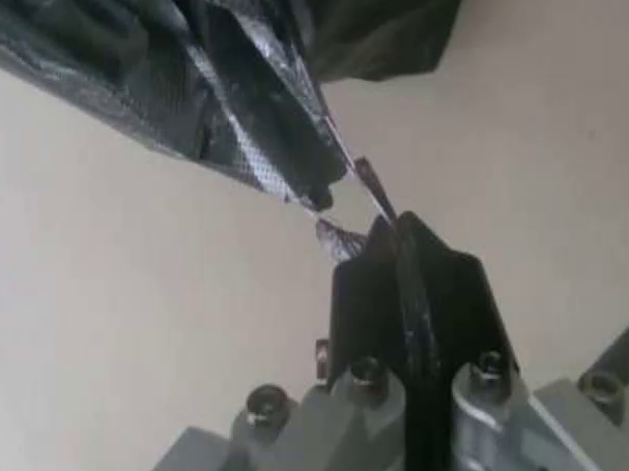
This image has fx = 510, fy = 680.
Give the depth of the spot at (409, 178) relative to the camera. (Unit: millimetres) About 471 millimetres from the camera.
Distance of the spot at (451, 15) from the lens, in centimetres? Roughly 35.6 centimetres.
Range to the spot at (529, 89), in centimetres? That's 41.3 centimetres.
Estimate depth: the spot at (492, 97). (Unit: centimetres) I'd estimate 41.9 centimetres.
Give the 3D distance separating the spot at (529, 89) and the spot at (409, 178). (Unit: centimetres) My estimate is 12.0 centimetres.
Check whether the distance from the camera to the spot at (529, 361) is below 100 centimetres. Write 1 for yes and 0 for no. 1
